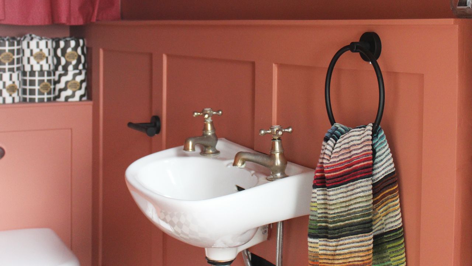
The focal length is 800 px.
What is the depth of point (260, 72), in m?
1.812
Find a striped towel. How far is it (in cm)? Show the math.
Position in the image: (355, 201)
Opposite edges: (353, 129), (356, 264)
Size in pixels = √((356 - 353)² + (264 - 129)²) = 135 px
Actual size ≈ 25.0 cm
Distance from the camera = focal length × actual size / size in pixels = 800 × 25.0 / 135 = 148.1 cm
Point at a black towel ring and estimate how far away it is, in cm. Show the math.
Position in the image: (367, 55)
Opposite edges: (332, 125), (367, 32)
Size in pixels = √((367 - 332)² + (125 - 32)²) = 99 px
Actual size ≈ 18.5 cm
Distance from the camera = focal length × actual size / size in pixels = 800 × 18.5 / 99 = 149.5 cm
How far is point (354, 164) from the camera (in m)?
1.462
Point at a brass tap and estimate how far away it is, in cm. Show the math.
Position in the image: (269, 159)
Opposite edges: (238, 167), (292, 130)
Size in pixels = √((292 - 238)² + (167 - 130)²) = 65 px
Actual size ≈ 13.8 cm
Distance from the camera = focal length × actual size / size in pixels = 800 × 13.8 / 65 = 169.8 cm
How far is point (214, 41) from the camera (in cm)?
196.6
